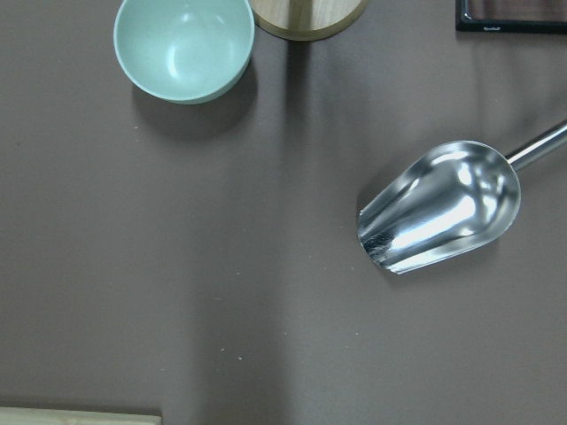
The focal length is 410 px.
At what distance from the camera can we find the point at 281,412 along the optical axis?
399 mm

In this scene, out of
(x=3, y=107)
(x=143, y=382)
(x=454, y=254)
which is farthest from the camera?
(x=3, y=107)

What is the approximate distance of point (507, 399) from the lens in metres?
0.39

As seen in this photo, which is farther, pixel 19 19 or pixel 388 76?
pixel 19 19

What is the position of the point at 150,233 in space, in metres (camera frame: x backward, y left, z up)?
(-0.426, 0.140, -0.023)

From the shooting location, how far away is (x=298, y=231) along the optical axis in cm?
41.7

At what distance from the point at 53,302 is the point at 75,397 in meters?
0.10

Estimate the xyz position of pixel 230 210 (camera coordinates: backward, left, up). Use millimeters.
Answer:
(-423, 56, 1)

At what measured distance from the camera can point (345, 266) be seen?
1.347 feet

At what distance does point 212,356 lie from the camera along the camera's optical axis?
40.9 centimetres

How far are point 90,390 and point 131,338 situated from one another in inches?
2.56

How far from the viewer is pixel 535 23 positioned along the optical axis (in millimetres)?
416

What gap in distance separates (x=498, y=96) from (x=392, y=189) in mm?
154

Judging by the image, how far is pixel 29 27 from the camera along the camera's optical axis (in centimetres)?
45.9

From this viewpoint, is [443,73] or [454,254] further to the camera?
[443,73]

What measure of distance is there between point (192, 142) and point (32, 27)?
0.760ft

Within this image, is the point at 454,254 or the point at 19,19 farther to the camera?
the point at 19,19

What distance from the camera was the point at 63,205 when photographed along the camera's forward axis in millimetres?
435

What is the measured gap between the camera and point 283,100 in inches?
17.04

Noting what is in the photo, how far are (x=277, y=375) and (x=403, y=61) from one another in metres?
0.35

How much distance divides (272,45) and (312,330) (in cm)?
30.1

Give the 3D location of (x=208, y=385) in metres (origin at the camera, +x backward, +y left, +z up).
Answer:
(-0.406, 0.075, -0.173)

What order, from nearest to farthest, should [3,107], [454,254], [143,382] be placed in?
[454,254], [143,382], [3,107]
